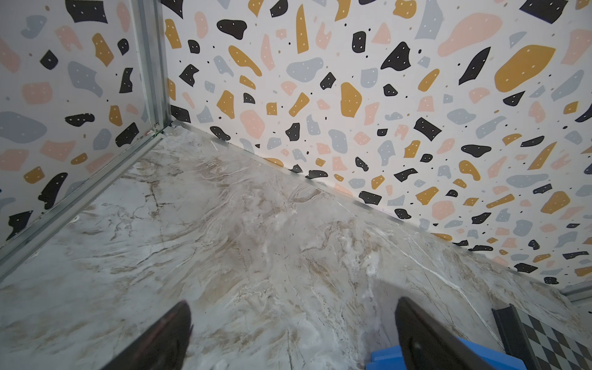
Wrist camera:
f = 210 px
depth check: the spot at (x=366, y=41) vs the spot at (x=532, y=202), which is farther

spot at (x=532, y=202)

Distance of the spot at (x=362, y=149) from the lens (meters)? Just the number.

0.459

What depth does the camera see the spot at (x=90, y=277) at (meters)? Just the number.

0.242

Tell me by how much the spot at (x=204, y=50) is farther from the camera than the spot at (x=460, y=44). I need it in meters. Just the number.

0.063

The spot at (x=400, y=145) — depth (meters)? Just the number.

0.437

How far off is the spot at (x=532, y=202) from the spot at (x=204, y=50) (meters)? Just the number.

0.743

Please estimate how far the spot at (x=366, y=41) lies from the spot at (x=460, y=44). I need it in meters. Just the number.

0.135

